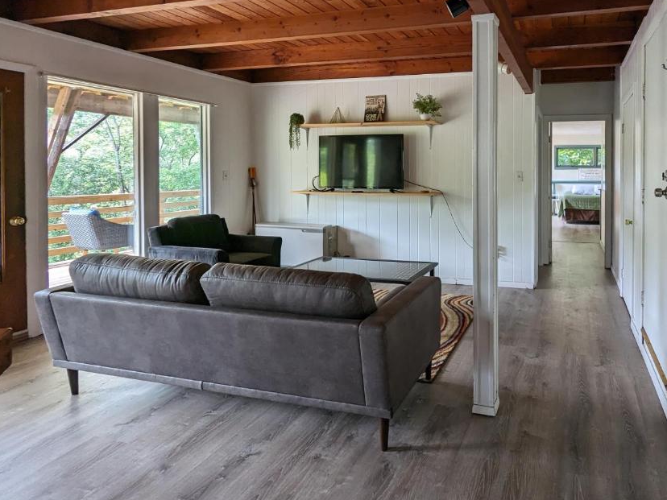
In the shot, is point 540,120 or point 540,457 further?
point 540,120

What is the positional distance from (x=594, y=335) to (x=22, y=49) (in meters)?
4.73

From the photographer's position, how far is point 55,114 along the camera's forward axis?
4.92m

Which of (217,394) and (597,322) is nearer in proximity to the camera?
(217,394)

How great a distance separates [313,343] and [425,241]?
4.38 m

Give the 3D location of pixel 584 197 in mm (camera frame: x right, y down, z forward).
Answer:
(5940, -1240, 13903)

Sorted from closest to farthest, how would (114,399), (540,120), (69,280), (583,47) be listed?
(114,399) < (69,280) < (583,47) < (540,120)

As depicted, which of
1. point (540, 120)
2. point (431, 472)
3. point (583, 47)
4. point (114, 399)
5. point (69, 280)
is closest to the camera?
point (431, 472)

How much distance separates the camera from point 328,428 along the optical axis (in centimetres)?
289

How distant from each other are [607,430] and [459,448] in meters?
0.76

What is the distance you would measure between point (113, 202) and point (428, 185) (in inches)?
131

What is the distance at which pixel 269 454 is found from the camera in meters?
2.63

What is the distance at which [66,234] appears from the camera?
197 inches

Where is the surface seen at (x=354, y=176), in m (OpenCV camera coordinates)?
(0.25, -0.84, 6.87)

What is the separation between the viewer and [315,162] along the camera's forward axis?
285 inches

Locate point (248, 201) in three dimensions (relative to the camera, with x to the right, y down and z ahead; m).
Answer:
(-1.06, -0.60, 7.51)

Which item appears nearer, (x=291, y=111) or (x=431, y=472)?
(x=431, y=472)

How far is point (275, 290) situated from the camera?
8.88ft

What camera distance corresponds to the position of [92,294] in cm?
313

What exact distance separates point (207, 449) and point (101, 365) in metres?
0.85

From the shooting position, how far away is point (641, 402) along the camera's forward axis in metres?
3.12

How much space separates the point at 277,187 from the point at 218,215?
1029 mm

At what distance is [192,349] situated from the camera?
114 inches
